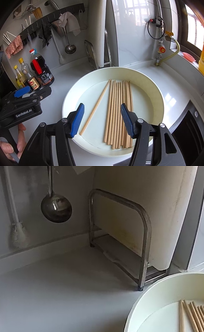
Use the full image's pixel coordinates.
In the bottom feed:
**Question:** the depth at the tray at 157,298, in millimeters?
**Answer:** 290 mm.

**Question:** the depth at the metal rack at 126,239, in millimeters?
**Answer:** 391 mm.

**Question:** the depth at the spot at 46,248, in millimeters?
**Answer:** 479 mm.

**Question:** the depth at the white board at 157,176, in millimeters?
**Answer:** 298 mm.

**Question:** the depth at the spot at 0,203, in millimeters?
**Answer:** 382 mm.

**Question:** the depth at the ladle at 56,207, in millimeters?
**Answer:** 391 mm.

